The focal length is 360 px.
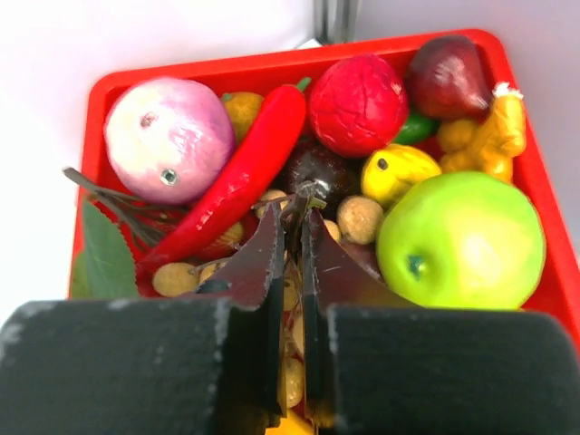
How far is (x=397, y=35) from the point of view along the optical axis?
0.272 m

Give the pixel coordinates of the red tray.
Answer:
[181,74]

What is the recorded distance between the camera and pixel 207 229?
0.204 m

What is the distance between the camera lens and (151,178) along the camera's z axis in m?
0.196

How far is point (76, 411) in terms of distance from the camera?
0.113 feet

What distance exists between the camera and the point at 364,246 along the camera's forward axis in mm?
211

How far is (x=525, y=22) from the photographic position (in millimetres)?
196

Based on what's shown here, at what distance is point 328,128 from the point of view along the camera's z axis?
22.2 centimetres

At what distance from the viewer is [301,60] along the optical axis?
0.780ft

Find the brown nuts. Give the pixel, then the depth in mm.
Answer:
(360, 217), 210 mm

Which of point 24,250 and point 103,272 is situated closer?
point 103,272

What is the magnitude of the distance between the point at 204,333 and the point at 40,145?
24.2 cm

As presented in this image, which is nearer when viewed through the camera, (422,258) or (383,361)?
(383,361)

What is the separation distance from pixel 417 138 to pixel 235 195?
145mm

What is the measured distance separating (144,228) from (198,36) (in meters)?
0.134

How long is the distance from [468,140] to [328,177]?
93 millimetres

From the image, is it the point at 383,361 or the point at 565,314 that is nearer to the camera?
the point at 383,361

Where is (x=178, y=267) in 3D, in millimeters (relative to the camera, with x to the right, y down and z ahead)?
(-68, 27, 205)

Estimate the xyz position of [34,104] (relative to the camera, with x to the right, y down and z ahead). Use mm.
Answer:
(-149, -67, 200)

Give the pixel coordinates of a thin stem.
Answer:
(304, 193)
